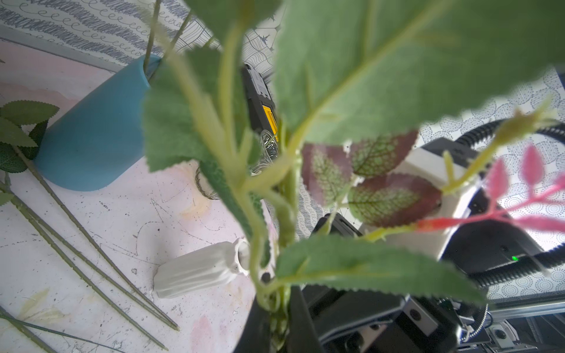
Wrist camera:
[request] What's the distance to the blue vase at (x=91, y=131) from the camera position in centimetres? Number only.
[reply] 22.7
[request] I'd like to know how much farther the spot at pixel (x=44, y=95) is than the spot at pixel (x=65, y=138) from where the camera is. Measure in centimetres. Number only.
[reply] 6.4
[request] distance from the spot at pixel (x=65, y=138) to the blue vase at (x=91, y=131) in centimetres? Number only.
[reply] 4.3
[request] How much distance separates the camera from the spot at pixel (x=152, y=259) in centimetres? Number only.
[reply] 35.3
